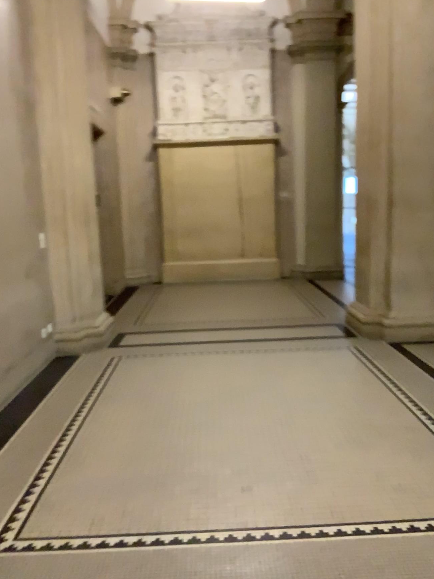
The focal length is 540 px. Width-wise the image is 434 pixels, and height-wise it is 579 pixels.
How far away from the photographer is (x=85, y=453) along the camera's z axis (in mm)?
3232

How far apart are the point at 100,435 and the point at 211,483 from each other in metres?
0.96

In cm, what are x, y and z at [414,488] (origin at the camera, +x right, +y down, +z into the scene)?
(97, 98, 268)

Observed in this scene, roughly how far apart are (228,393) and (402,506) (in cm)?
180

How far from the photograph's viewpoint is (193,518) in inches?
99.2

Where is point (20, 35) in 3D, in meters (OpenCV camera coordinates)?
(-1.77, -2.28, 4.84)

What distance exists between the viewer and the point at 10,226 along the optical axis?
14.3 ft

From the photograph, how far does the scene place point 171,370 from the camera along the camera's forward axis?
4.75 m

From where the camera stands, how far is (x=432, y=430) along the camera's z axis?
131 inches

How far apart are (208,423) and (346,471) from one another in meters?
1.03

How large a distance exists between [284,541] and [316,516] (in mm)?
238

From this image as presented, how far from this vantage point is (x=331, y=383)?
4.29 m

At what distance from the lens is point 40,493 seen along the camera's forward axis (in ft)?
9.20

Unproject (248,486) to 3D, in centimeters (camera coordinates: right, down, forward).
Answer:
(16, 100, 278)

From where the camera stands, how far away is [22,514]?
104 inches

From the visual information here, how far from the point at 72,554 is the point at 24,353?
2619 mm

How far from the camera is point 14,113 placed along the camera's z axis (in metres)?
4.63

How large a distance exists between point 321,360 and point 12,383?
2.63 metres
